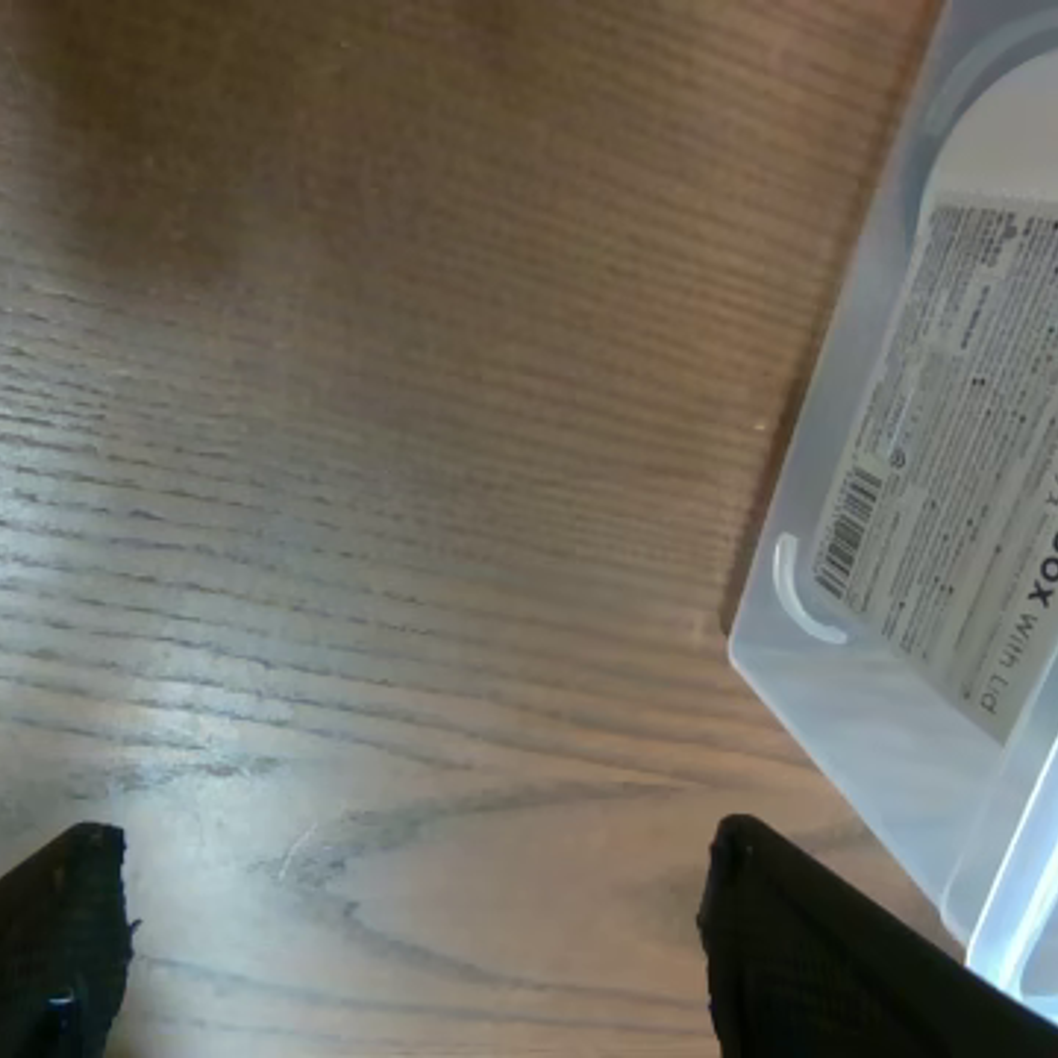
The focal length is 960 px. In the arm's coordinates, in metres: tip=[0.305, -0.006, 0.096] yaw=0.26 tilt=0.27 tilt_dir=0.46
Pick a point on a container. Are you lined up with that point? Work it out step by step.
Container: at (1038, 586)
Where the gripper would land: (263, 495)
Offset right in the picture: about 0.111 m
Offset up in the picture: about 0.005 m (measured parallel to the ground, though from here the point appears below the landing spot)
Picture right, in the arm's axes = (cos(yaw), sin(yaw)) = (cos(0.26), sin(0.26)) = (0.966, 0.257)
Picture up, in the arm's axes = (-sin(yaw), cos(yaw)) = (-0.257, 0.966)
Move = offset right * picture right + offset up * picture up = 0.111 * (0.966, 0.257) + 0.005 * (-0.257, 0.966) = (0.106, 0.033) m
Goal = tip + move = (0.305, -0.006) + (0.106, 0.033) = (0.411, 0.027) m
Length of the move = sqrt(0.106^2 + 0.033^2) = 0.111 m
Lined up (within 0.02 m)? 0.111 >= 0.02, so no
